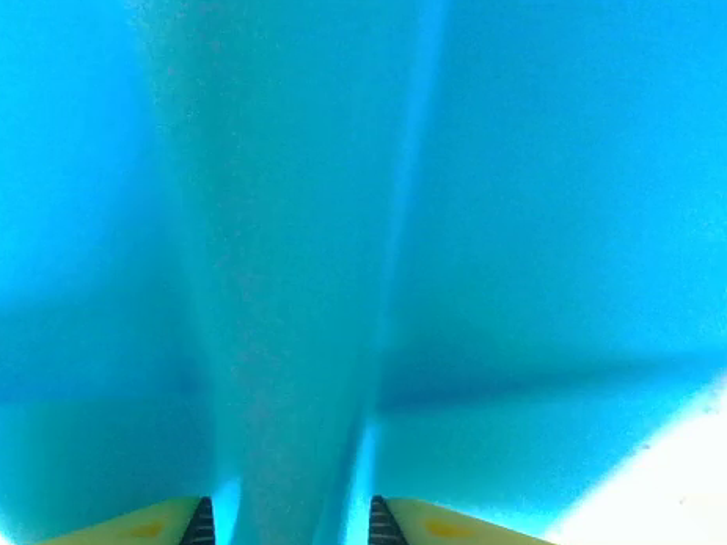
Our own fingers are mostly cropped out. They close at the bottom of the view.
[request] pointing line of jaws within 4 cm of the paper plane at x=281, y=149
[reply] No
[request] How far away does the paper plane at x=281, y=149 sit from the point where this was shot?
[reply] The photo places the paper plane at x=281, y=149 at a depth of 8.8 cm.
